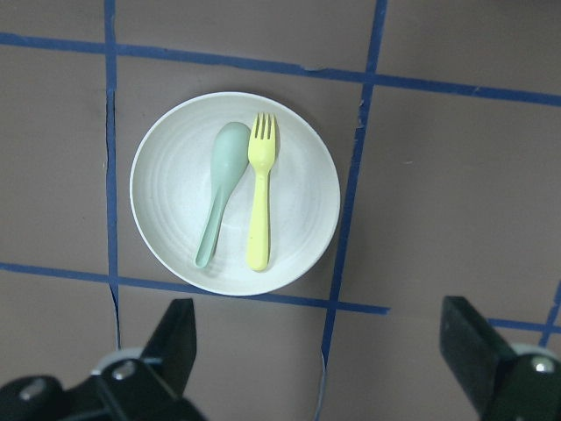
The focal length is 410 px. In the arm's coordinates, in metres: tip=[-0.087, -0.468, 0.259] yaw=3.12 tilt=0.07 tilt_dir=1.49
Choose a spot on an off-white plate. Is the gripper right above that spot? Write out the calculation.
Off-white plate: at (170, 173)
Where the gripper would land: (305, 176)
Offset right in the image ≈ -0.133 m
Offset up in the image ≈ 0.006 m
Image right, in the arm's axes = (cos(yaw), sin(yaw)) = (cos(3.12), sin(3.12)) = (-1.000, 0.022)
Image up, in the arm's axes = (-sin(yaw), cos(yaw)) = (-0.022, -1.000)
Move = offset right · image right + offset up · image up = -0.133 · (-1.000, 0.022) + 0.006 · (-0.022, -1.000) = (0.133, -0.009) m
Target = tip + move = (-0.087, -0.468) + (0.133, -0.009) = (0.046, -0.477) m
Distance to move = √(0.133² + (-0.009)²) = 0.133 m
Lined up (within 0.02 m)? 0.133 ≥ 0.02, so no
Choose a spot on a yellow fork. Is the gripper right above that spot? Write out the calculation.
Yellow fork: at (261, 149)
Where the gripper would land: (305, 176)
Offset right in the image ≈ -0.041 m
Offset up in the image ≈ 0.030 m
Image right, in the arm's axes = (cos(yaw), sin(yaw)) = (cos(3.12), sin(3.12)) = (-1.000, 0.022)
Image up, in the arm's axes = (-sin(yaw), cos(yaw)) = (-0.022, -1.000)
Move = offset right · image right + offset up · image up = -0.041 · (-1.000, 0.022) + 0.030 · (-0.022, -1.000) = (0.040, -0.031) m
Target = tip + move = (-0.087, -0.468) + (0.040, -0.031) = (-0.047, -0.499) m
Distance to move = √(0.040² + (-0.031)²) = 0.051 m
Lined up (within 0.02 m)? 0.051 ≥ 0.02, so no
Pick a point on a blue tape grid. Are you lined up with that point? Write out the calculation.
Blue tape grid: at (114, 50)
Where the gripper would land: (305, 176)
Offset right in the image ≈ -0.174 m
Offset up in the image ≈ 0.121 m
Image right, in the arm's axes = (cos(yaw), sin(yaw)) = (cos(3.12), sin(3.12)) = (-1.000, 0.022)
Image up, in the arm's axes = (-sin(yaw), cos(yaw)) = (-0.022, -1.000)
Move = offset right · image right + offset up · image up = -0.174 · (-1.000, 0.022) + 0.121 · (-0.022, -1.000) = (0.171, -0.125) m
Target = tip + move = (-0.087, -0.468) + (0.171, -0.125) = (0.084, -0.593) m
Distance to move = √(0.171² + (-0.125)²) = 0.212 m
Lined up (within 0.02 m)? 0.212 ≥ 0.02, so no
